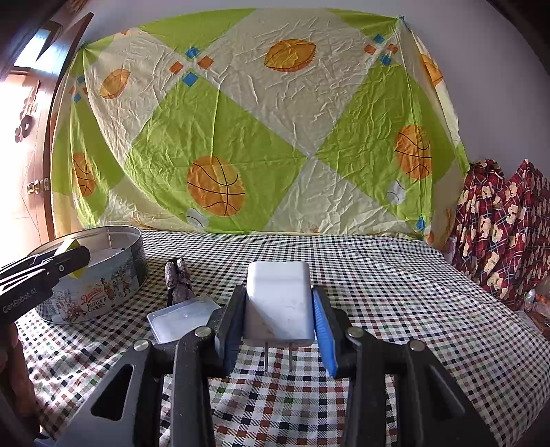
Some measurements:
* **the tin at (x=99, y=274) distance from viewpoint:** 19.0 cm
* **Euclidean distance the white plug adapter at (x=279, y=303) to the surface at (x=367, y=362):** 5.9 cm
* **distance from camera to the white plug adapter at (x=279, y=303):** 10.7 cm
* **measured distance the tin at (x=99, y=274) to the surface at (x=174, y=124):** 44.0 cm
* **nearest to cam (the surface at (x=210, y=363)|the surface at (x=174, y=124)):** The surface at (x=210, y=363)
